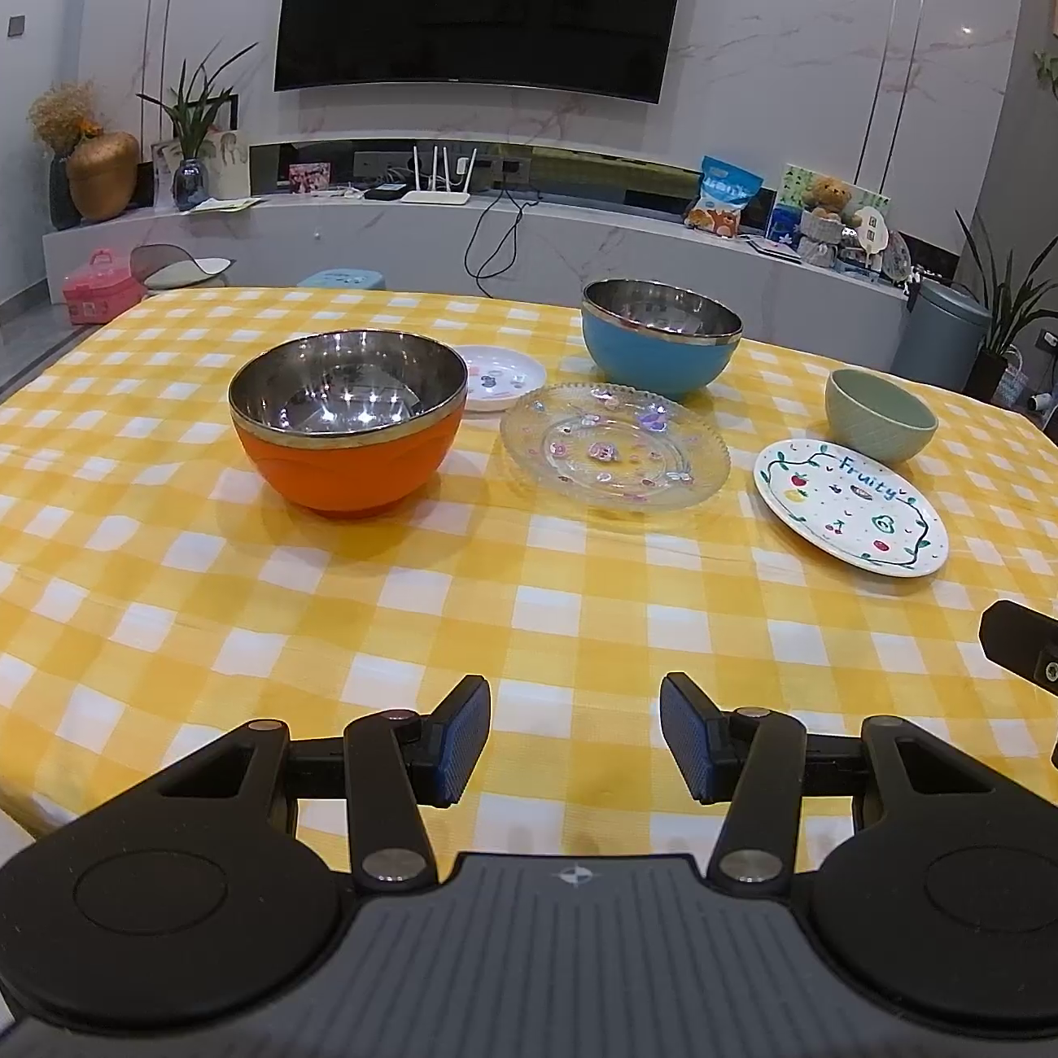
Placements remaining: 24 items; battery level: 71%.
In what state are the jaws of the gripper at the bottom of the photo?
Open and empty
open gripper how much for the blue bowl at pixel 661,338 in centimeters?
11.5
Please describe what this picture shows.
The picture shows a gripper facing a cloth-covered table set with several bowls and plates, with a low counter and a wall-mounted screen in the background.
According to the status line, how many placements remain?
There are 24 items remaining to be placed.
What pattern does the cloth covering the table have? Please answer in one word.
Checkered
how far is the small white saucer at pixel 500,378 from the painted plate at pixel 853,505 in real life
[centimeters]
27.3
